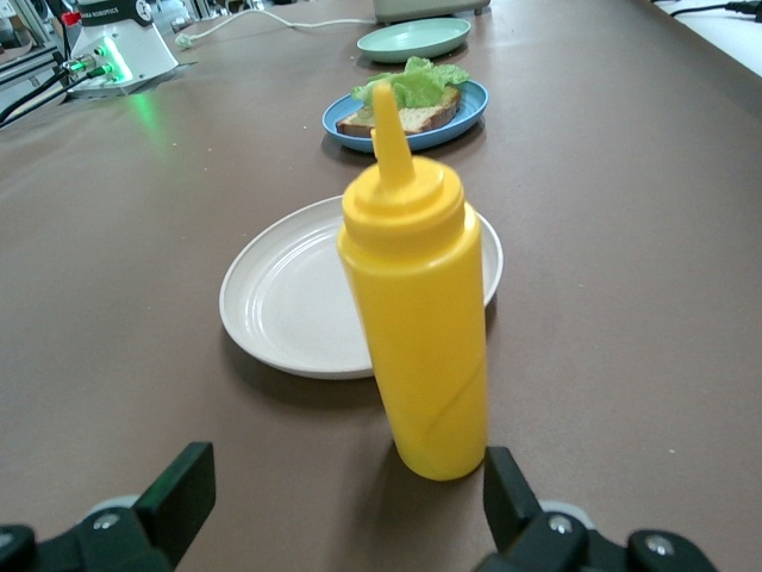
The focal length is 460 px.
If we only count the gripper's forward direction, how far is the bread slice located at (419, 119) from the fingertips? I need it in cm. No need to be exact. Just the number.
37
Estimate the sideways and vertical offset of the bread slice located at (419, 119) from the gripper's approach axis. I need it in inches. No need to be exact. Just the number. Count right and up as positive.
+2, +8
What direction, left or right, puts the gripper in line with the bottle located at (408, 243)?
right
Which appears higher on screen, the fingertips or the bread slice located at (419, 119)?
the bread slice located at (419, 119)
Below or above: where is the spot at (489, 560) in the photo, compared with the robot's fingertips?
below
